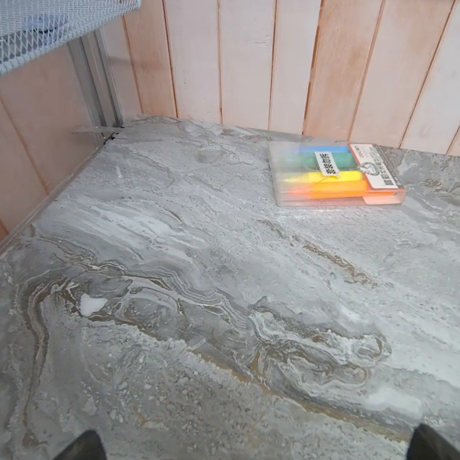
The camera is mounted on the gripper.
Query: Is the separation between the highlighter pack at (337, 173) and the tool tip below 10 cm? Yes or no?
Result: no
